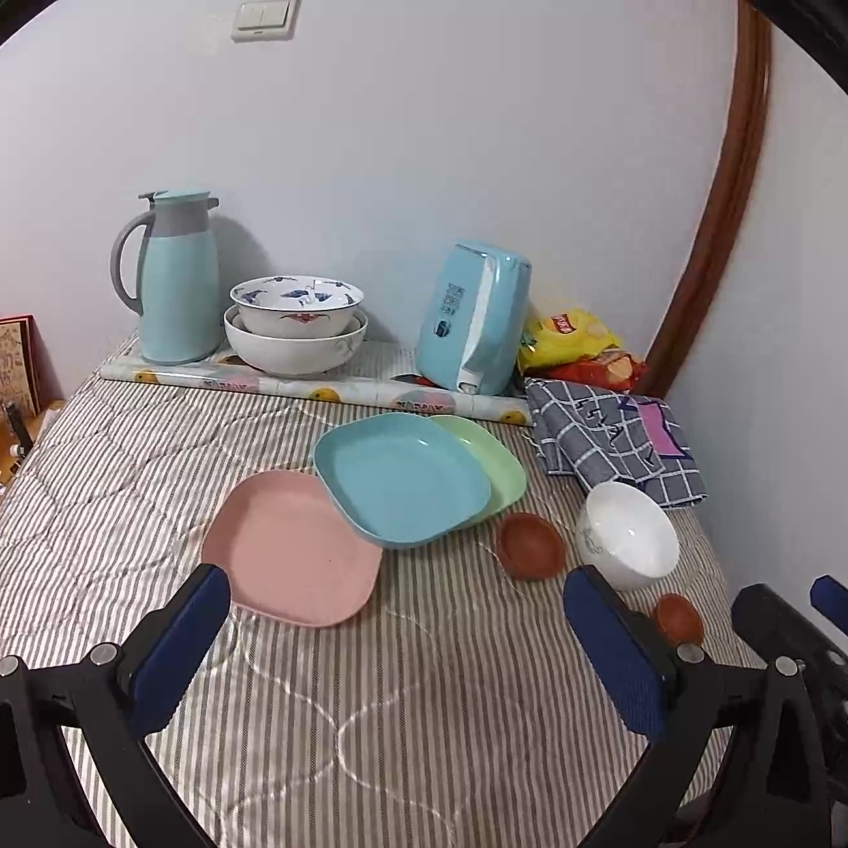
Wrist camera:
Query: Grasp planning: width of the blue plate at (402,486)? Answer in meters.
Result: approx. 0.140m
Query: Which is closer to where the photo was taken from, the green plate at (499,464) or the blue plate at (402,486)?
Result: the blue plate
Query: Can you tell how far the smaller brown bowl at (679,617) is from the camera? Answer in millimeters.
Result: approx. 317mm
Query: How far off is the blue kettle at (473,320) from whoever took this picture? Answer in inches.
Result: approx. 18.8in
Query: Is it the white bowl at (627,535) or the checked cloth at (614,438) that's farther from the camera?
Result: the checked cloth
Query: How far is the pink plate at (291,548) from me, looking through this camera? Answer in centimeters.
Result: approx. 32.8cm
